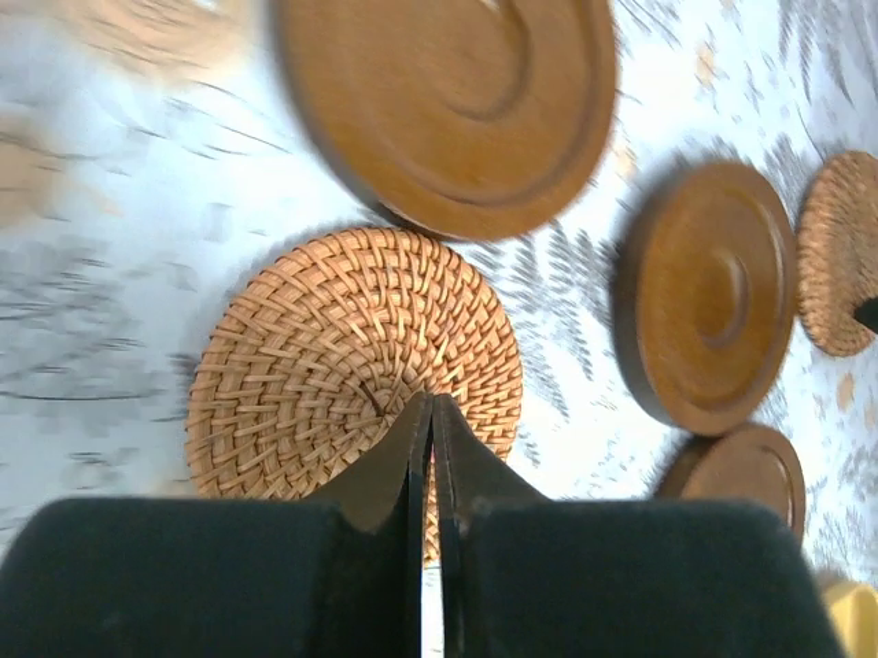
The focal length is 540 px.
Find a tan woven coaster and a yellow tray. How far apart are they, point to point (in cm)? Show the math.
Tan woven coaster: pixel (364, 318), depth ≈ 13.9 cm
Yellow tray: pixel (852, 602), depth ≈ 30.8 cm
Offset across the image ≈ 30.4 cm
Depth offset = 30.8 - 13.9 = 16.9 cm
Total distance = sqrt(offset across the image^2 + depth offset^2) = sqrt(30.4^2 + 16.9^2) = 34.8 cm
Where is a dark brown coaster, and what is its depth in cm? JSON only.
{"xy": [751, 465], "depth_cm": 23.3}
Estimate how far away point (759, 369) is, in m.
0.231
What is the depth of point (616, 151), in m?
0.191
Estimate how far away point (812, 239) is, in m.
0.259
